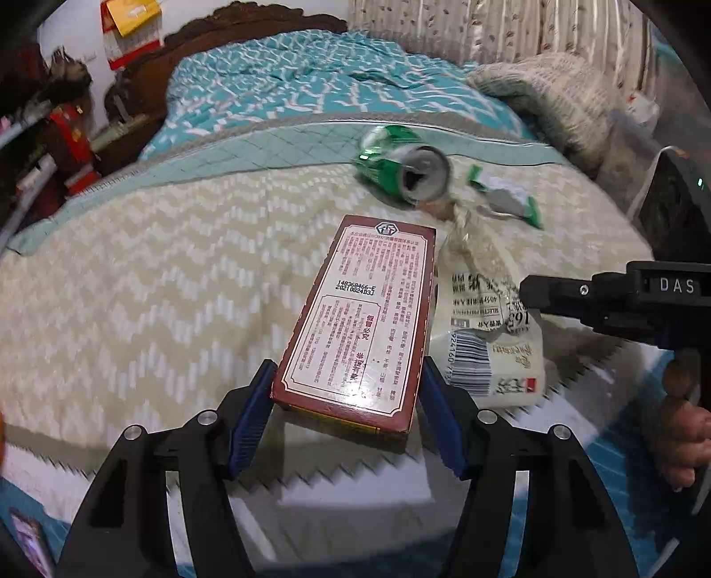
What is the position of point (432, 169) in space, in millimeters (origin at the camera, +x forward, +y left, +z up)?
(212, -73, 114)

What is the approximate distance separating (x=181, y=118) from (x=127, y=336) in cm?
61.6

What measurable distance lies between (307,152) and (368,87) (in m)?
0.598

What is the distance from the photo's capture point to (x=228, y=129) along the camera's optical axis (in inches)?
12.83

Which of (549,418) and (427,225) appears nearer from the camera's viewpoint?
(549,418)

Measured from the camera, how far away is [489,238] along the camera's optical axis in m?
0.176

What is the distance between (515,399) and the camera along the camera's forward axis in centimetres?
12.1

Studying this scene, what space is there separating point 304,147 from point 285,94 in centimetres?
51.4

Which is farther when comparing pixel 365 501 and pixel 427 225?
pixel 427 225

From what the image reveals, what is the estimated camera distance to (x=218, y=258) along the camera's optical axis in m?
0.183

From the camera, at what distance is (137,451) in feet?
0.178

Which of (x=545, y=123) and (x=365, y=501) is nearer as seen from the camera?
(x=365, y=501)

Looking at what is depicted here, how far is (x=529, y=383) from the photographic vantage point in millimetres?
125

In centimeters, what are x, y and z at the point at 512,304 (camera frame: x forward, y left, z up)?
(14.5, -9.9, -0.3)

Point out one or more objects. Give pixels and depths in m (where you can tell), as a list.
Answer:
- crushed green can (400,163): 0.204 m
- dark red printed box (369,320): 0.125 m
- pillow (547,96)
- teal quilt (310,90): 0.602 m
- cream zigzag bedspread (168,275): 0.169 m

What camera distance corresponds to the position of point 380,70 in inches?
28.78

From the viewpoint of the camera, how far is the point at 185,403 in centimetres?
11.6
